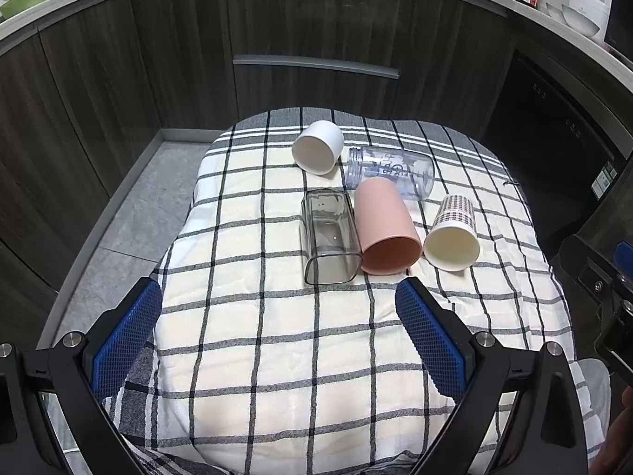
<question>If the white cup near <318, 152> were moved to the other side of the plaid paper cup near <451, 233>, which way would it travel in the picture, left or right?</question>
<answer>right</answer>
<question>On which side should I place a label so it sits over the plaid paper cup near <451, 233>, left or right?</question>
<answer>right</answer>
